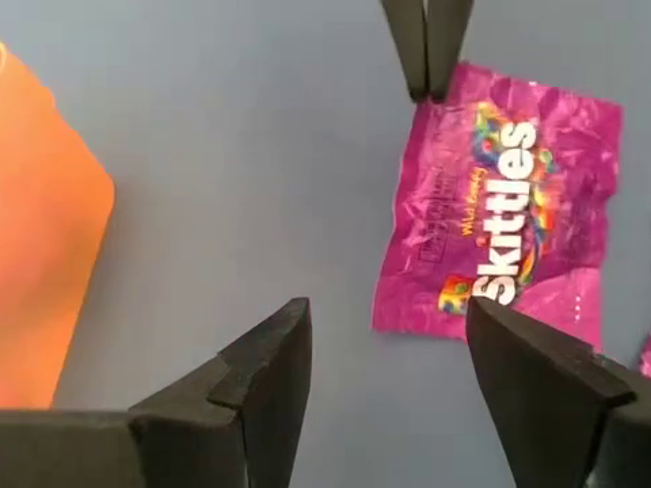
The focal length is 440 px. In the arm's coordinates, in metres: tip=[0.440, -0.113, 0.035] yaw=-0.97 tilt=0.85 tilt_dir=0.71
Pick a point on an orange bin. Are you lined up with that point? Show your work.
Orange bin: pixel (14, 216)
Going straight down, the gripper lands at: (393, 360)
Error right in the picture ≈ -0.114 m
Error up in the picture ≈ 0.038 m
Picture right, in the arm's axes = (cos(yaw), sin(yaw)) = (cos(-0.97), sin(-0.97)) = (0.565, -0.825)
Picture up, in the arm's axes = (-sin(yaw), cos(yaw)) = (0.825, 0.565)
Move = error right × picture right + error up × picture up = -0.114 × (0.565, -0.825) + 0.038 × (0.825, 0.565) = (-0.033, 0.116) m
Target = tip + move = (0.440, -0.113) + (-0.033, 0.116) = (0.407, 0.003) m
Length of the move = √((-0.033)² + 0.116²) = 0.121 m
Lined up (within 0.02 m)? 0.121 ≥ 0.02, so no
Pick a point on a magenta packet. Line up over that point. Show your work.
Magenta packet: pixel (524, 250)
Going straight down, the gripper lands at: (393, 360)
Error right in the picture ≈ 0.043 m
Error up in the picture ≈ 0.031 m
Picture right, in the arm's axes = (cos(yaw), sin(yaw)) = (cos(-0.97), sin(-0.97)) = (0.565, -0.825)
Picture up, in the arm's axes = (-sin(yaw), cos(yaw)) = (0.825, 0.565)
Move = error right × picture right + error up × picture up = 0.043 × (0.565, -0.825) + 0.031 × (0.825, 0.565) = (0.050, -0.018) m
Target = tip + move = (0.440, -0.113) + (0.050, -0.018) = (0.490, -0.131) m
Length of the move = √(0.050² + (-0.018)²) = 0.053 m
Lined up before moving (within 0.02 m)? 0.053 ≥ 0.02, so no
